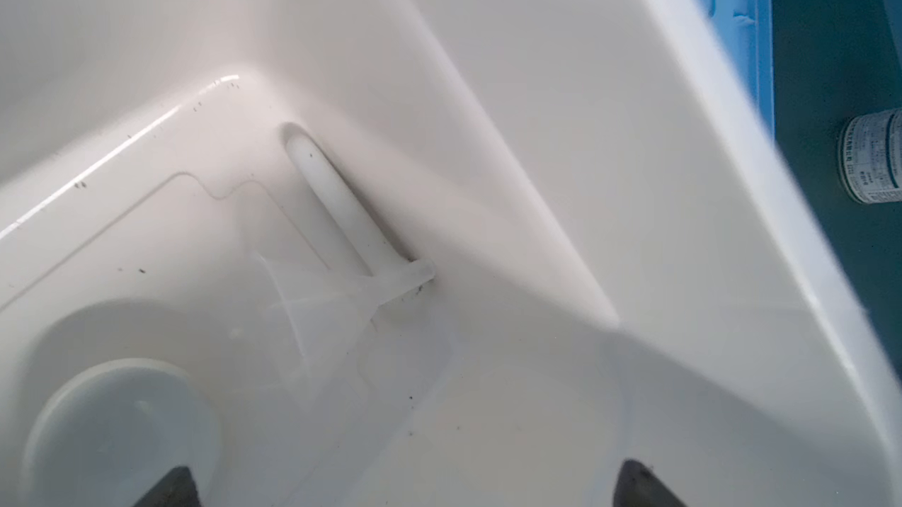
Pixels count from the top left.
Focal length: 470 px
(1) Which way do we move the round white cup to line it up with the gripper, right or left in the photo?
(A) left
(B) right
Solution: (B)
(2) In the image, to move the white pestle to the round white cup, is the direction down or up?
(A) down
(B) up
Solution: (A)
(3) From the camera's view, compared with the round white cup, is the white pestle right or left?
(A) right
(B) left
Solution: (A)
